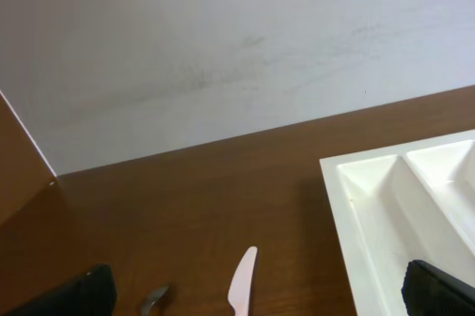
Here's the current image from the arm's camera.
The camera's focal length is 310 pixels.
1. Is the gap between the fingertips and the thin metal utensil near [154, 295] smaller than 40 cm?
Yes
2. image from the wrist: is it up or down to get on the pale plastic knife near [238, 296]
Down, in the image.
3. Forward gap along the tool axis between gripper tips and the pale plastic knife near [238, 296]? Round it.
14 cm along the approach axis.
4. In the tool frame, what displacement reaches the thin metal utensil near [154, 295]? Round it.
The gripper should go 11 cm to the left, 18 cm down and 15 cm forward.
